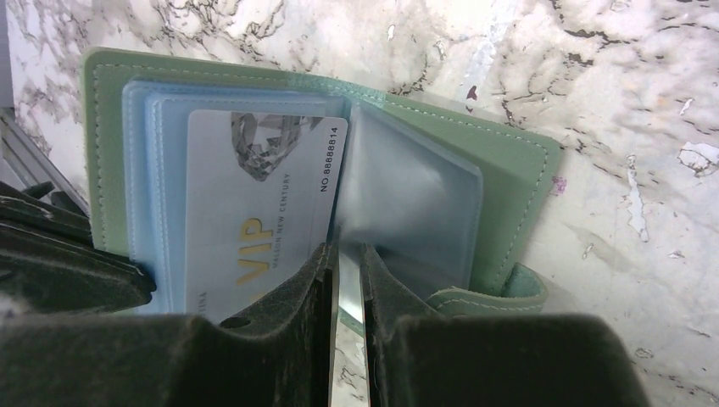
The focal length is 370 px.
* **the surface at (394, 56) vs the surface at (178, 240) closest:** the surface at (178, 240)
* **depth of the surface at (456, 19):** 119 millimeters
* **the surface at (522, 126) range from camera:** 113 millimeters
